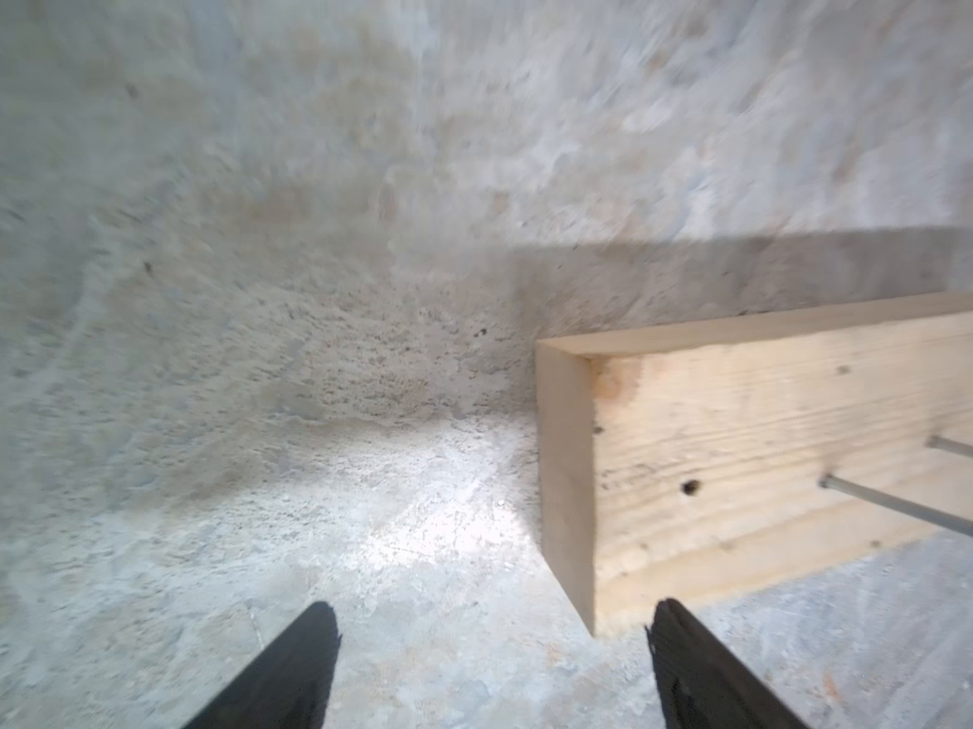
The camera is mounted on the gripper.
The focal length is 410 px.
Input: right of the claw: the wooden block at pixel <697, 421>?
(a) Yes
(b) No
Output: a
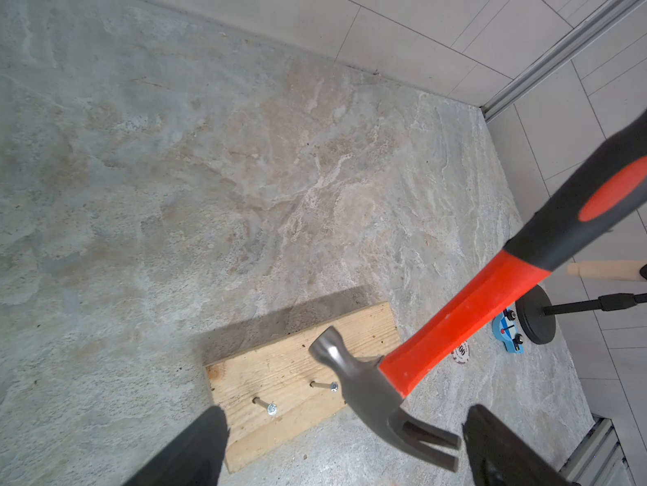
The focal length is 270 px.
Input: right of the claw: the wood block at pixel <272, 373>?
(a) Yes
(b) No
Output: b
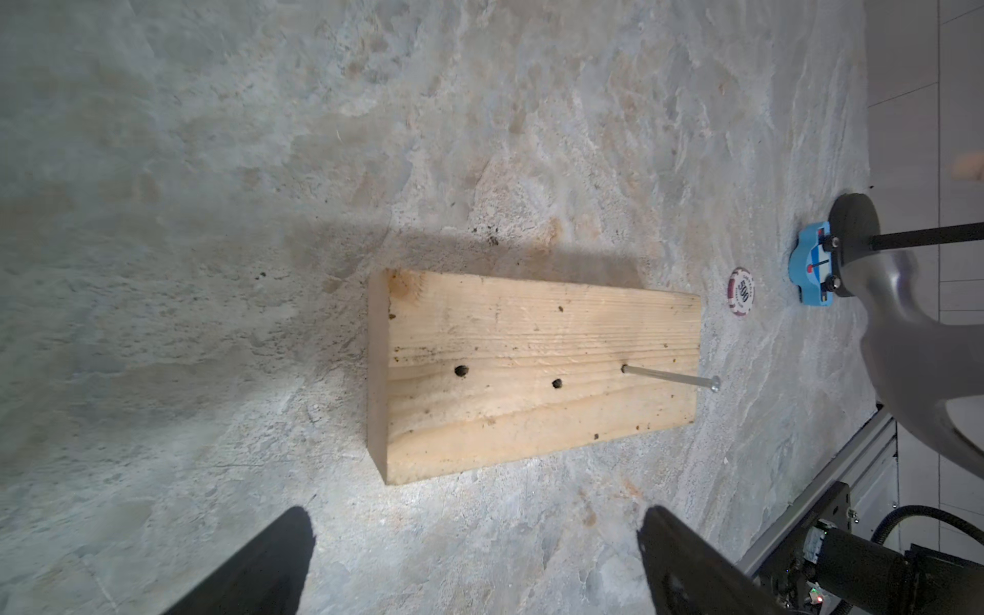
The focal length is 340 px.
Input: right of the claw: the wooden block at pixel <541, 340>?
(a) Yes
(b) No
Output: a
